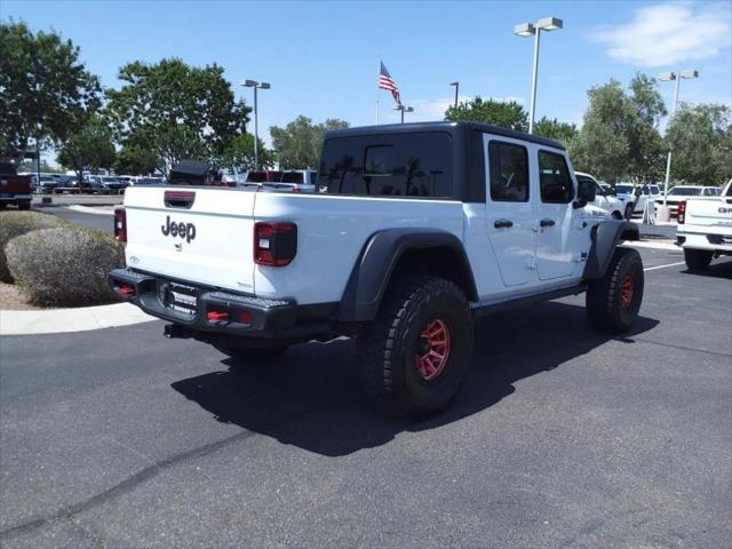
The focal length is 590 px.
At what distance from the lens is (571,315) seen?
7672mm

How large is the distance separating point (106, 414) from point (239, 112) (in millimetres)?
29567

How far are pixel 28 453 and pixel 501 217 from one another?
3.62 meters

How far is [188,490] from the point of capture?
10.3 feet

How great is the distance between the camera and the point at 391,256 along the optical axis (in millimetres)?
3654

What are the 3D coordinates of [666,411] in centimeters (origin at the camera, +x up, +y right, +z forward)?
(-101, 222, 439)

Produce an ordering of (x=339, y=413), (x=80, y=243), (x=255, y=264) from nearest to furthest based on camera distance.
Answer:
(x=255, y=264) < (x=339, y=413) < (x=80, y=243)

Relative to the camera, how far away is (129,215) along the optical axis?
14.4 ft

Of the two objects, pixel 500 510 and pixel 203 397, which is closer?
pixel 500 510

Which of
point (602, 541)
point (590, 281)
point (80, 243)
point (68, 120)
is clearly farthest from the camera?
point (68, 120)

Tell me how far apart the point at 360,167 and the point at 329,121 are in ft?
203

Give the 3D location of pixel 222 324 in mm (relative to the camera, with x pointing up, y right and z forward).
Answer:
(-286, -825, 3416)

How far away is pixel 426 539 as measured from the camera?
2.73 meters

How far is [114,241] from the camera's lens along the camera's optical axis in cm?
788

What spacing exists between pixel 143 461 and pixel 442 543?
1.79 meters

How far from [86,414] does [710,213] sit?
1110 cm

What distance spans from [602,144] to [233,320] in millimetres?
18902

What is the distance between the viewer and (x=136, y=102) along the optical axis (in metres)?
30.2

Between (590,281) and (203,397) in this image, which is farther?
(590,281)

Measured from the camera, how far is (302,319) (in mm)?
3533

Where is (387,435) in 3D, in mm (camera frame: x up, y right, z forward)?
(-1042, 137, 3855)

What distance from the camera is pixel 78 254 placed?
742 centimetres

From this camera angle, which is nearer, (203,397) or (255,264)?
(255,264)
